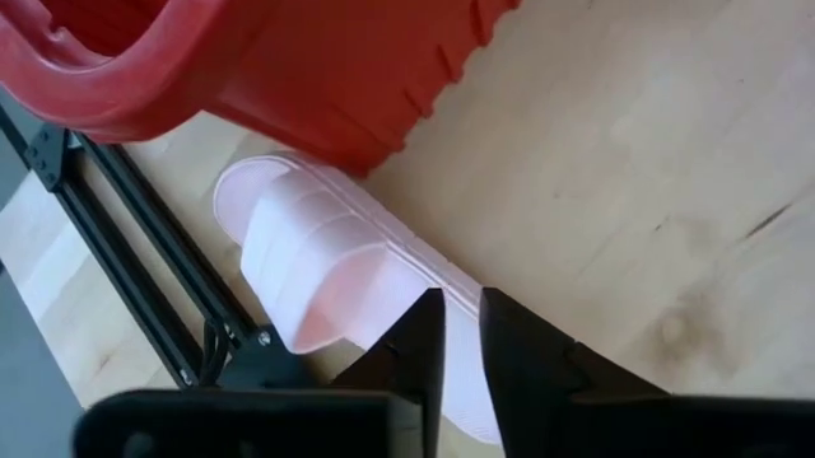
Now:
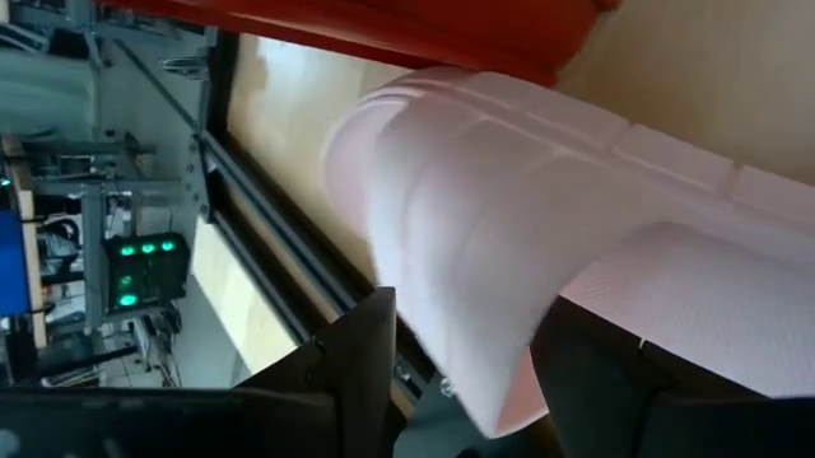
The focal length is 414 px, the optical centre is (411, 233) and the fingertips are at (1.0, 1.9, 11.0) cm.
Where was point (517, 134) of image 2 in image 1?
[336, 204]
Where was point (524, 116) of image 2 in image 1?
[341, 197]
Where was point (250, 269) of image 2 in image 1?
[95, 244]
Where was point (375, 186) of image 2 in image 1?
[260, 208]
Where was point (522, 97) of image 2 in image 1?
[343, 184]
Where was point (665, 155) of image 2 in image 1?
[388, 227]
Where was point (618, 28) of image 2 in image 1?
[398, 162]
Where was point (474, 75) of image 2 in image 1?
[323, 166]
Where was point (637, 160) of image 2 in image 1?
[377, 226]
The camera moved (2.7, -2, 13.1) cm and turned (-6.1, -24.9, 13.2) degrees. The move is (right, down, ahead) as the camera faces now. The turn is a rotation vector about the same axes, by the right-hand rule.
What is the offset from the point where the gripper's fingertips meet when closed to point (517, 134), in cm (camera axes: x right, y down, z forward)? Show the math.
In image 1: (336, 204)
Lens distortion: small, but there's too little parallax to triangulate reliably
Estimated depth ~ 10.2 cm
Right of the camera = (x - centre x) * depth / focal length = (517 - 411) * 10.2 / 414 = 2.6 cm
Down from the camera = (y - centre y) * depth / focal length = (134 - 233) * 10.2 / 414 = -2.4 cm
Offset = (right, down, depth) - fingertips = (2.6, -2.4, 10.2) - (1.0, 1.9, 11.0) = (1.6, -4.3, -0.8) cm
Between the fingers? no
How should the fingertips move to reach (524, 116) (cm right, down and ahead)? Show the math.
In image 1: (341, 197)
Lens distortion: small
Corrected for the turn = (341, 197) rotated by (6.1, 24.9, -13.2) degrees = (511, 147)
Parallax in y = 147 - 116 = 31 px
Pixels from centre = 147 - 233 = -86 px
Depth = (focal length * move down - pixels from centre * move ahead) / parallax = (414 * (-2) - (-86) * 13.1) / 31 = (-828 - (-1126.6)) / 31 = 298.6 / 31 = 9.6 cm
Right of the camera = (x - centre x) * depth / focal length = (524 - 411) * 9.6 / 414 = 2.6 cm
Down from the camera = (y - centre y) * depth / focal length = (116 - 233) * 9.6 / 414 = -2.7 cm
Offset = (right, down, depth) - fingertips = (2.6, -2.7, 9.6) - (1.0, 1.9, 11.0) = (1.6, -4.6, -1.4) cm
Between the fingers? no
